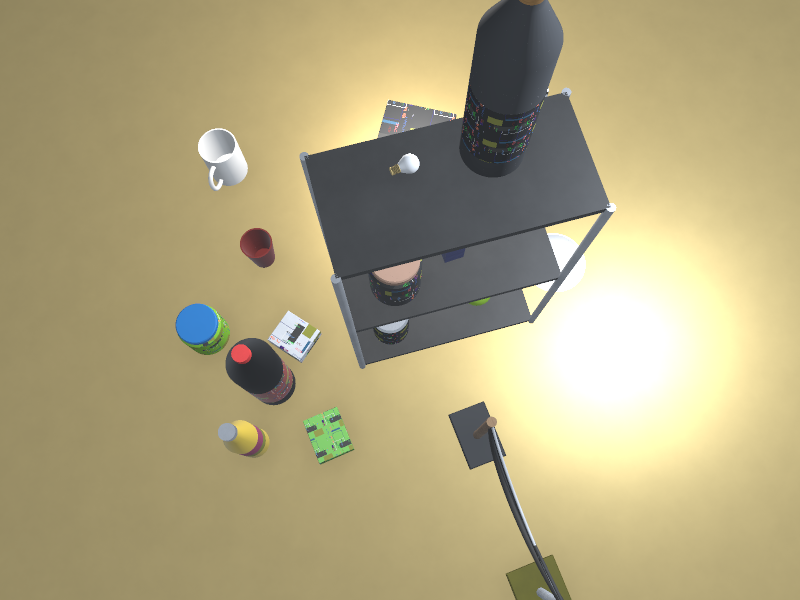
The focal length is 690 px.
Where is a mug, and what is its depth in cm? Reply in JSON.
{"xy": [220, 150], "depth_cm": 155.4}
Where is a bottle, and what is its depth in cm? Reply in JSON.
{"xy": [244, 438], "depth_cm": 123.6}
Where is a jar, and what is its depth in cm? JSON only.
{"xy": [202, 329], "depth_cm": 136.4}
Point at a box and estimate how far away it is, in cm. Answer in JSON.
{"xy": [294, 336], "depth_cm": 143.2}
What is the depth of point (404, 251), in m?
0.886
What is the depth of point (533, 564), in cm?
132.0
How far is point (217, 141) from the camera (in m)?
1.518
